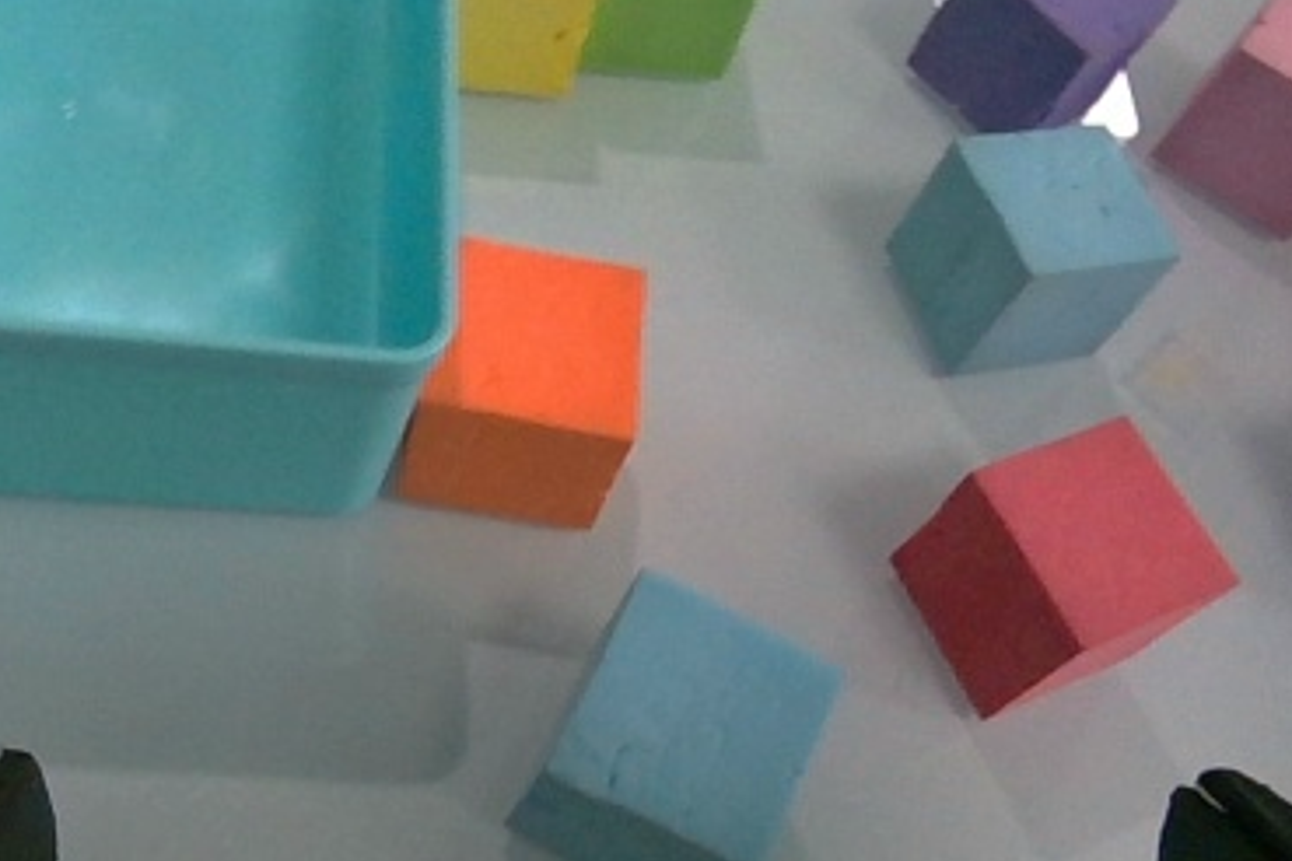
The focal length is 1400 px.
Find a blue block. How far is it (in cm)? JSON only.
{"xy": [663, 792], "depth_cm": 33.2}
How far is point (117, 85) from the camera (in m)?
0.48
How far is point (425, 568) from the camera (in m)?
0.42
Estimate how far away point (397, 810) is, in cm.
38.2
